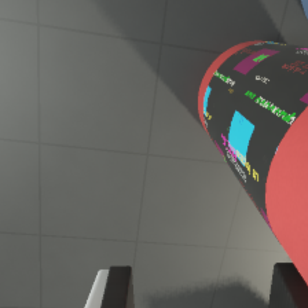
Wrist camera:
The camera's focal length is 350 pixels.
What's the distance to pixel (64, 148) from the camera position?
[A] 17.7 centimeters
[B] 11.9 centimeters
[A]
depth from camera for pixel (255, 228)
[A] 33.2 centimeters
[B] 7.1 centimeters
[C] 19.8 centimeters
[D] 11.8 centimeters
[C]
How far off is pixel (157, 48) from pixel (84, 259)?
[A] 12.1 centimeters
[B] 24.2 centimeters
[A]
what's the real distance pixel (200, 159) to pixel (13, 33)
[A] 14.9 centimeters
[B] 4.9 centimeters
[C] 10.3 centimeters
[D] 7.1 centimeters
[C]
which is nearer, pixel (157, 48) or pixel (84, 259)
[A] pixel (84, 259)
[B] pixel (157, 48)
[B]
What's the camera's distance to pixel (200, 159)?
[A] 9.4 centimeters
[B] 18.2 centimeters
[B]
